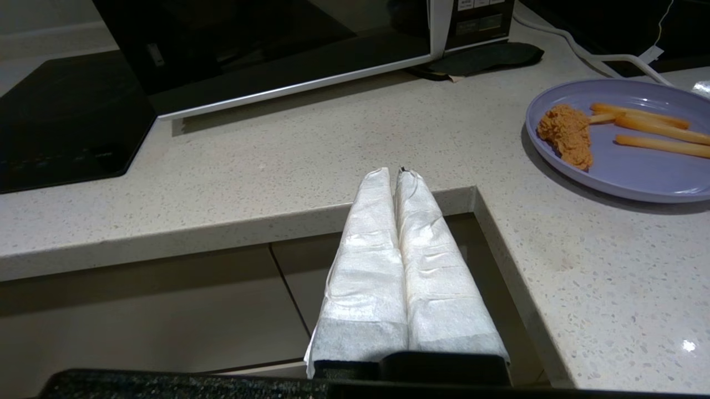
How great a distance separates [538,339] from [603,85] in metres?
0.319

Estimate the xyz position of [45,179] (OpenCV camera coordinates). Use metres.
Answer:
(-0.385, -0.027, 0.436)

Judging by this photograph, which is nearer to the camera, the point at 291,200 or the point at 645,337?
the point at 645,337

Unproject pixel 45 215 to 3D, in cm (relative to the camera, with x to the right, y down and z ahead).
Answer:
(-34.6, 1.5, 39.2)

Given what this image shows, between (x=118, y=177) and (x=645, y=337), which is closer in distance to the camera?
(x=645, y=337)

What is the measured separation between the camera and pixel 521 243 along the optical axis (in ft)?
0.965

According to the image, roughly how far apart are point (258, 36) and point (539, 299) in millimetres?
385

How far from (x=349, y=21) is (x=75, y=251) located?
1.255 ft

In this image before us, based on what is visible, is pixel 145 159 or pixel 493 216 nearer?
pixel 493 216

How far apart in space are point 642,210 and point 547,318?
0.144 m

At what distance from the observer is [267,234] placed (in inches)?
13.71

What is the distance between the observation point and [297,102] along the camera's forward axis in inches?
19.04

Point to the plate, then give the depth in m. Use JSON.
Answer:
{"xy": [603, 159], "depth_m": 0.345}

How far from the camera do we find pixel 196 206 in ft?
1.185

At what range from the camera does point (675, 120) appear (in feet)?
1.208

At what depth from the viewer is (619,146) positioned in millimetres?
357

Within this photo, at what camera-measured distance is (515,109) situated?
0.409 metres

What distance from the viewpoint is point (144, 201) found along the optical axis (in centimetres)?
38.0
